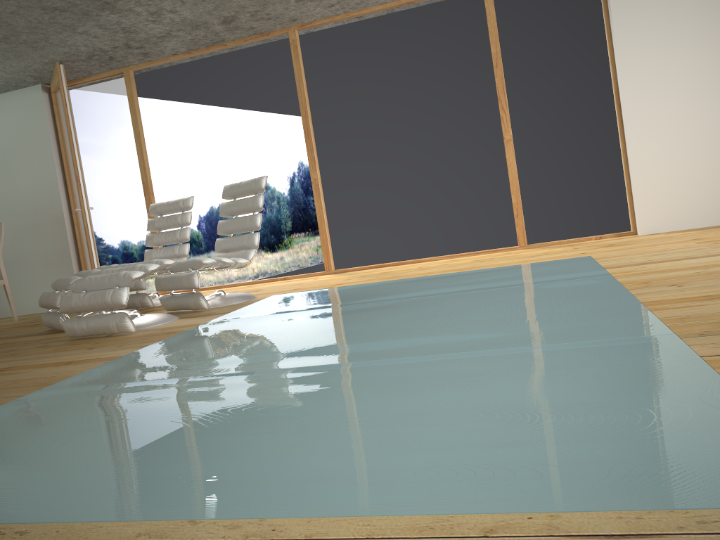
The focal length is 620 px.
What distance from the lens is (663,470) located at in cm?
106

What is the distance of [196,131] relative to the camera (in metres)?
6.45

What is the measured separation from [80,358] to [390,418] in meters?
2.29

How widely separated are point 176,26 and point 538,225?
3.72m

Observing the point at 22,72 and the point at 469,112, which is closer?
the point at 469,112

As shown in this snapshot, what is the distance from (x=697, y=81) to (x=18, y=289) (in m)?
7.11

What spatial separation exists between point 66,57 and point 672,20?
5438mm

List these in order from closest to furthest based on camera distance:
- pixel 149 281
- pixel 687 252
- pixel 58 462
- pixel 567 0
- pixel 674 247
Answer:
pixel 58 462
pixel 687 252
pixel 674 247
pixel 567 0
pixel 149 281

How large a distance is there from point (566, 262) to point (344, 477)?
10.9 ft

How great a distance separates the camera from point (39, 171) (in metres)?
6.80

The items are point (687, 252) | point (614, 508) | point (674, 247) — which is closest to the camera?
point (614, 508)

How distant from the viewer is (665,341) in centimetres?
187

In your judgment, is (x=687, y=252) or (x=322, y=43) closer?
(x=687, y=252)

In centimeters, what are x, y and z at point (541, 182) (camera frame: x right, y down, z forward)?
(164, -62, 563)

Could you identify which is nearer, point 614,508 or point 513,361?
point 614,508

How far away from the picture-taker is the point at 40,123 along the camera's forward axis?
674 centimetres

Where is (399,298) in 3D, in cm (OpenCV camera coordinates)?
(24, 28, 369)

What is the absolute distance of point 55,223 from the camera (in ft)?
22.3

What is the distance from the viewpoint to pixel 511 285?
11.5 feet

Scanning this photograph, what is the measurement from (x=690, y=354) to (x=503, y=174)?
164 inches

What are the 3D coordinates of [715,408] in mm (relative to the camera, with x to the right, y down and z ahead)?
(736, 326, 1291)

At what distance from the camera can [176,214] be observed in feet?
21.6

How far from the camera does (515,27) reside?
557 centimetres
